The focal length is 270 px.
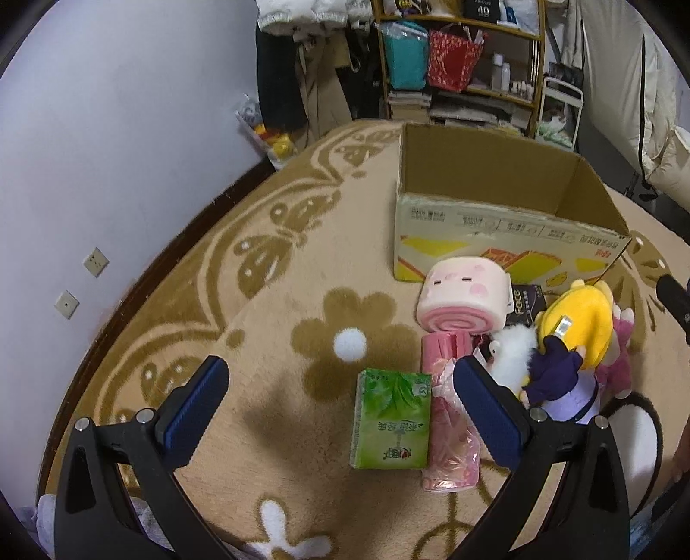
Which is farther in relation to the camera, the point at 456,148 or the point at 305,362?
the point at 456,148

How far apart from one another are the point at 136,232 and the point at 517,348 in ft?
3.799

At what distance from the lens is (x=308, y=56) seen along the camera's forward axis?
77.8 centimetres

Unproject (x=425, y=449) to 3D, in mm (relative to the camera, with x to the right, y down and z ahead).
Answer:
(60, 118, 153)

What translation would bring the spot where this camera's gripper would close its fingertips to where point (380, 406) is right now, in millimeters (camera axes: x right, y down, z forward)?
(27, 51, 36)

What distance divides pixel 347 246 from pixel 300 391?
0.171 m

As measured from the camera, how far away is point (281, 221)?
0.368 metres

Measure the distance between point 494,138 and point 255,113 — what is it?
1047 mm

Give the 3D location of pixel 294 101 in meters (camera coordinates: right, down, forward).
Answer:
(-0.195, -0.754, 0.923)

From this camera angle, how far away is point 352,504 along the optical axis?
15.1 centimetres

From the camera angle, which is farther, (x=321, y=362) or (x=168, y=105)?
(x=168, y=105)

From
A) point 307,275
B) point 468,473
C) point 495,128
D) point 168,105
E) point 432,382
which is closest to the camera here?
point 468,473

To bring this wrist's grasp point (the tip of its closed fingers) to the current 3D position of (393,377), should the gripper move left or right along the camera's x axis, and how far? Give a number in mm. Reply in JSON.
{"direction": "right", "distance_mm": 38}

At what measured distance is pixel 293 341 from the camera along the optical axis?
242 mm

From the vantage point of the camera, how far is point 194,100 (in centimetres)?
77.3

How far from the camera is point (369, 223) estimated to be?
32.4cm

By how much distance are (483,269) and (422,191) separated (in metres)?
0.176

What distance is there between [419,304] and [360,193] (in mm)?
207

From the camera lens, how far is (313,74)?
0.857 meters

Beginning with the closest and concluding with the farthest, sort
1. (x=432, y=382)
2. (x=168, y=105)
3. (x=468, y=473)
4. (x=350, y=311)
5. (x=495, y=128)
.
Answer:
(x=468, y=473), (x=432, y=382), (x=350, y=311), (x=168, y=105), (x=495, y=128)

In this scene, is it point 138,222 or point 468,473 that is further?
point 138,222

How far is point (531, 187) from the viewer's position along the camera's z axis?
267 millimetres

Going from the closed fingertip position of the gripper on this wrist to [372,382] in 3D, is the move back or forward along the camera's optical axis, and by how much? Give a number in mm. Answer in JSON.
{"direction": "forward", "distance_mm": 45}

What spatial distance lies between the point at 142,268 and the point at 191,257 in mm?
796

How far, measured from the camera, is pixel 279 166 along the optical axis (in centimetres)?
119.0

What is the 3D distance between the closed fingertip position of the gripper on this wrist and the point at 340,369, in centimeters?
10.1

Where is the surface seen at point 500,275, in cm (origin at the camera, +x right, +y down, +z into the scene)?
(13.2, -0.5, 19.3)
